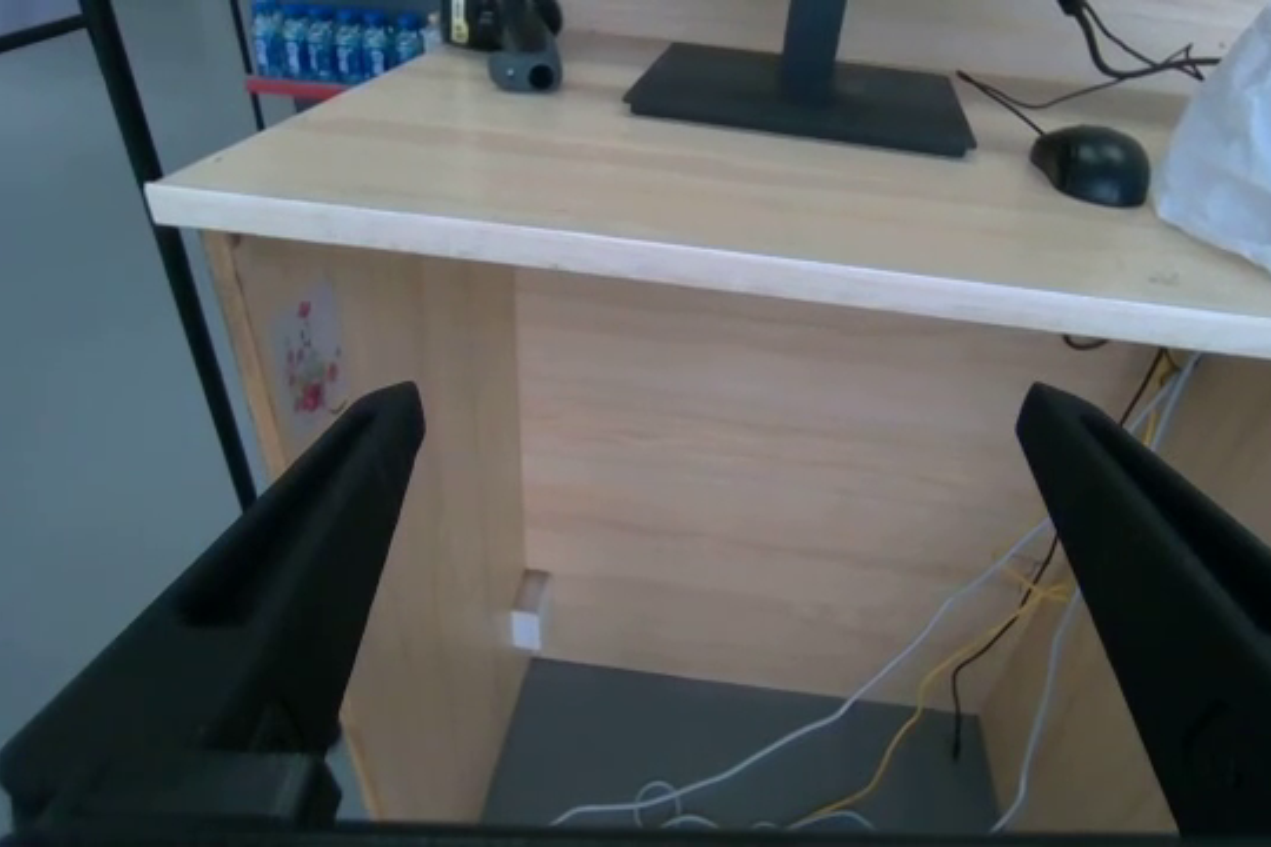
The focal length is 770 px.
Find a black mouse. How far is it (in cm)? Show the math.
Pixel: (1090, 156)
Edges: (1031, 152), (1149, 175)
Apparent size = √((1149 - 1031)² + (175 - 152)²) = 120 px
True size ≈ 6.9 cm
Depth = focal length × true size / apparent size = 770 × 6.9 / 120 = 44.3 cm
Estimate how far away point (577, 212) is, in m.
0.350
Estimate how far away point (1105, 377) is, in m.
0.852
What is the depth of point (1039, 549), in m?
0.998
